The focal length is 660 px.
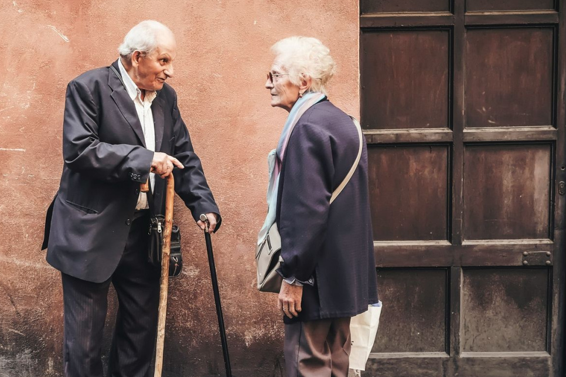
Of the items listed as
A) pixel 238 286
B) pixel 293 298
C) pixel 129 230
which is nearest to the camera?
pixel 293 298

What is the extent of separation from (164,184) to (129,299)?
600 mm

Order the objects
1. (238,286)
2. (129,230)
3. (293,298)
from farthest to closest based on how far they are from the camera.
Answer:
(238,286)
(129,230)
(293,298)

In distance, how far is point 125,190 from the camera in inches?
118

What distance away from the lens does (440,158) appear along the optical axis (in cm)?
377

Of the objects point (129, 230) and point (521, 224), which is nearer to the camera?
point (129, 230)

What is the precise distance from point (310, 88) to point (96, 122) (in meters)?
0.98

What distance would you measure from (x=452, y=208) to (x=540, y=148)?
1.98 ft

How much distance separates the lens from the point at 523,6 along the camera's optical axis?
12.1ft

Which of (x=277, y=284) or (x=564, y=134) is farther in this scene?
(x=564, y=134)

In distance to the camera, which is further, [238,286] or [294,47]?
[238,286]

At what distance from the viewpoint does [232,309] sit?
371 cm

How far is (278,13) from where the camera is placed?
11.7 ft

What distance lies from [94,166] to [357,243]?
3.80ft

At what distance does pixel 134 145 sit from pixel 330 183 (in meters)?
0.98

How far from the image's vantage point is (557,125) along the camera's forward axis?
3.72 meters

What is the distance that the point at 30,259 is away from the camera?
144 inches

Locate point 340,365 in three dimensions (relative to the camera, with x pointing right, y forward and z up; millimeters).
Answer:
(246, 2807, -754)

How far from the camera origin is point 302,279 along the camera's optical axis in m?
2.60

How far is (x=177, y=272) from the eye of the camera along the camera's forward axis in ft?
10.5

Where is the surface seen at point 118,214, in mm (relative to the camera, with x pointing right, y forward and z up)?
(-747, 2991, -117)

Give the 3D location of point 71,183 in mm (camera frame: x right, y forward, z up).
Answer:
(-964, 2992, 21)

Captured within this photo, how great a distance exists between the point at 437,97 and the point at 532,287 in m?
1.23
